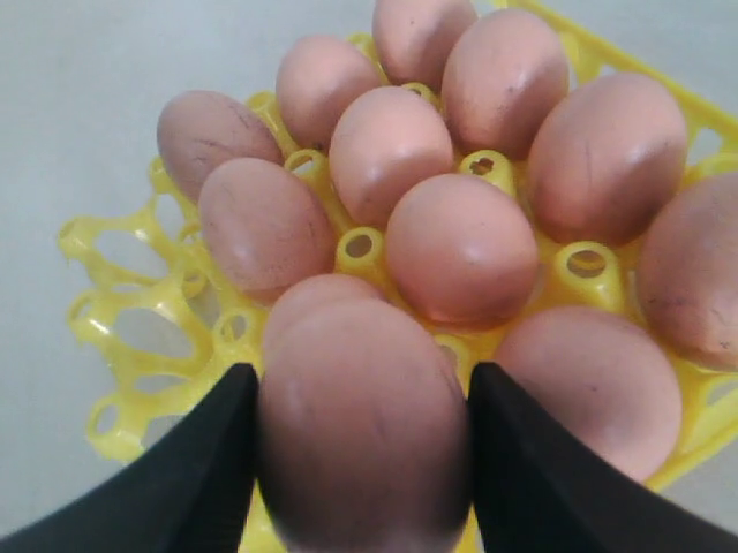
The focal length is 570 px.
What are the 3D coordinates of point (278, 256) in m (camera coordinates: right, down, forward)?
(-0.027, 0.001, 0.174)

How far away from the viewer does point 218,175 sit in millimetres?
179

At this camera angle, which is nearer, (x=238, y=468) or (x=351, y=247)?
(x=238, y=468)

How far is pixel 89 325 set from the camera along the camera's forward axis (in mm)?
198

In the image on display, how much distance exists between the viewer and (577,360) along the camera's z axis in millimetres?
117

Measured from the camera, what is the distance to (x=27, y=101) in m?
0.389

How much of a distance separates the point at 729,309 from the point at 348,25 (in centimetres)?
27.0

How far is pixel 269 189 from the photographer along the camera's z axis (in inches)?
6.87

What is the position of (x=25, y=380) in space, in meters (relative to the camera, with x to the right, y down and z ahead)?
(-0.151, 0.057, 0.254)

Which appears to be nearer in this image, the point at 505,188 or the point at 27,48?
the point at 505,188

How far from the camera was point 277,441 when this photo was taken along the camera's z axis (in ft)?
0.313

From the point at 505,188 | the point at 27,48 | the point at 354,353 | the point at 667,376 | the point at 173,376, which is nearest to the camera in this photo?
the point at 354,353

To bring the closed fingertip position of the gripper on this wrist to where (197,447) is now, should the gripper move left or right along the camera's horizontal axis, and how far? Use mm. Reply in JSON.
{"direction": "left", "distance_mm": 24}

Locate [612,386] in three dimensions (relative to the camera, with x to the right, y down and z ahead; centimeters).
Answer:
(4.8, 2.6, 11.3)

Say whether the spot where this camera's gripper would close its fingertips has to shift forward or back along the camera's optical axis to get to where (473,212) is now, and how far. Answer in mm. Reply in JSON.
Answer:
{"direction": "forward", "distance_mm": 24}

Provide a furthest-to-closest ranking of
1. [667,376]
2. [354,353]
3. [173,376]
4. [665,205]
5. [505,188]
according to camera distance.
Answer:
1. [173,376]
2. [505,188]
3. [665,205]
4. [667,376]
5. [354,353]

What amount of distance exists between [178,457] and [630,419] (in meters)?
0.083

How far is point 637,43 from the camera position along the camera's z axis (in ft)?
0.851

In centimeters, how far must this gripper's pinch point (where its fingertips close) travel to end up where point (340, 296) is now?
3.7

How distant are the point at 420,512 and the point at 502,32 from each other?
139 millimetres

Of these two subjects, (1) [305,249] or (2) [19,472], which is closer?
(1) [305,249]

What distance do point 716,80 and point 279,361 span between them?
22.7 centimetres

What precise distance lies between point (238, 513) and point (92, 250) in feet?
0.535

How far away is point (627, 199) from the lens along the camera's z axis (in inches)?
5.75

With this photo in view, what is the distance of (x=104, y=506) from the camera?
0.069 metres

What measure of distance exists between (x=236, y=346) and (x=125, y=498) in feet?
0.348

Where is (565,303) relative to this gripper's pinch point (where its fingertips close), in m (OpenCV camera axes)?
(0.052, -0.019, 0.027)
